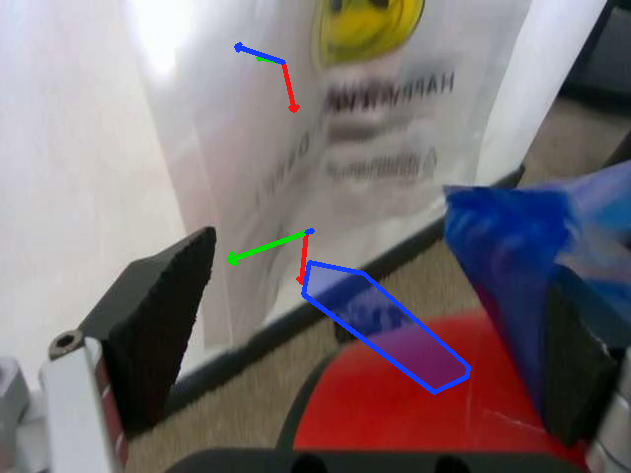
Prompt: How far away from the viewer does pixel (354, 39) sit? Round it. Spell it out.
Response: Nine inches.

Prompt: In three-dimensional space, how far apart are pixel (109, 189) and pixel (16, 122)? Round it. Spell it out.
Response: Two inches.

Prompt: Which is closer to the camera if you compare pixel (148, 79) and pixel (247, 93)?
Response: Pixel (148, 79).

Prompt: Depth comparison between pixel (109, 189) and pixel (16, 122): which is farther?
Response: Pixel (109, 189).

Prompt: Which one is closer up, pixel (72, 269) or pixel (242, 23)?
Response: Pixel (242, 23).

